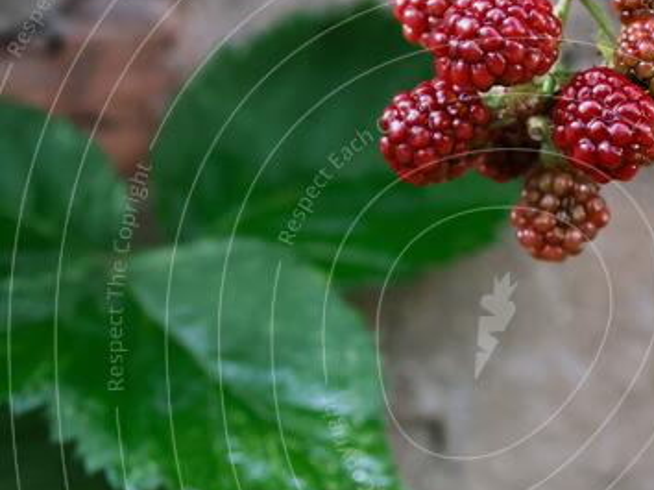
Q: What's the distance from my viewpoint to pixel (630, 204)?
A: Around 43.4cm
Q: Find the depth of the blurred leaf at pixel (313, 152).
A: Around 41.8cm
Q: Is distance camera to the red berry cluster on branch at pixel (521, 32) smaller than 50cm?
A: Yes
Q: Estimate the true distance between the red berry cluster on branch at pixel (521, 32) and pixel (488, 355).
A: Around 16.8cm
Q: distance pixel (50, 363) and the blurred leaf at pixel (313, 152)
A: Around 7.0cm
